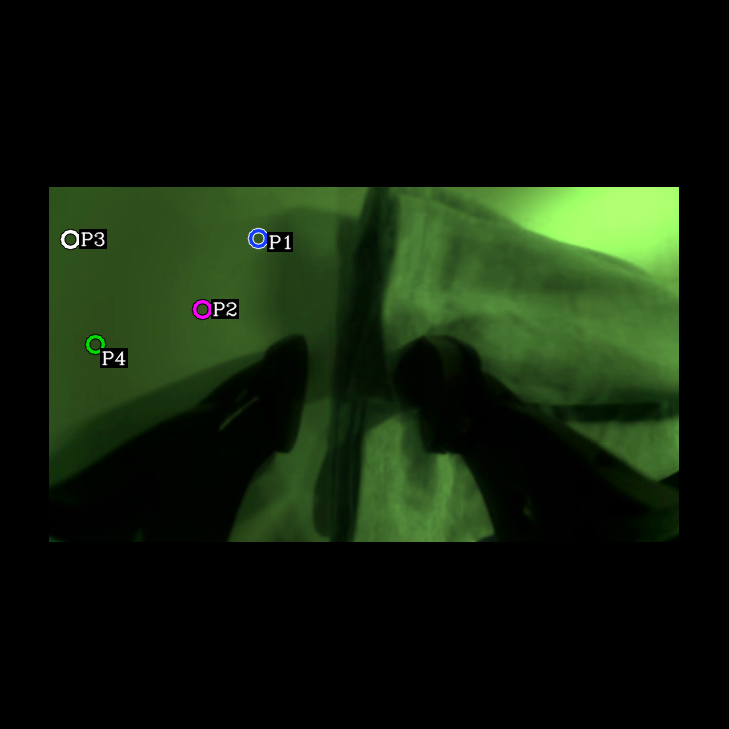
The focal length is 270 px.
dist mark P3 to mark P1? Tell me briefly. Roughly 6.7 cm in a straight line.
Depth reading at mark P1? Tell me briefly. 12.2 cm from the camera.
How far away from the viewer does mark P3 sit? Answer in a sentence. The camera is 10.3 cm from mark P3.
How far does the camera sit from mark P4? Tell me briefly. 10.7 cm or so.
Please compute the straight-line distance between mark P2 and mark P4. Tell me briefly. Around 4.0 cm, point to point.
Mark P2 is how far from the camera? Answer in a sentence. The depth is 11.6 cm.
